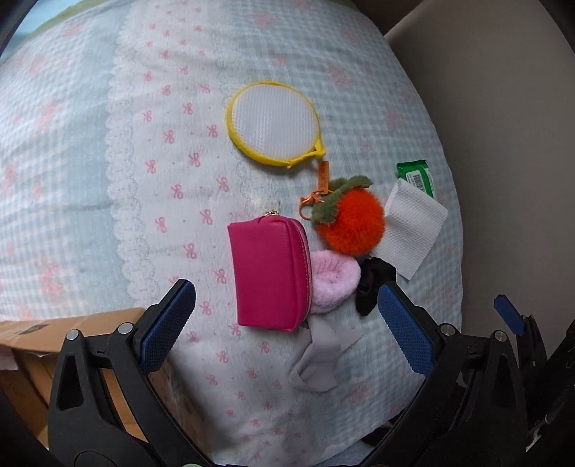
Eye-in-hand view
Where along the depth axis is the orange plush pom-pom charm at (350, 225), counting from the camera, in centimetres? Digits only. 19.9
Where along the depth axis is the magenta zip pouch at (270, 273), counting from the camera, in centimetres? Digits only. 17.3
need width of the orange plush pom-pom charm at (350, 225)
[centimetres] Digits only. 7.1
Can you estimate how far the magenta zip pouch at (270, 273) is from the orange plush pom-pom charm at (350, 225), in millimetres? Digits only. 86
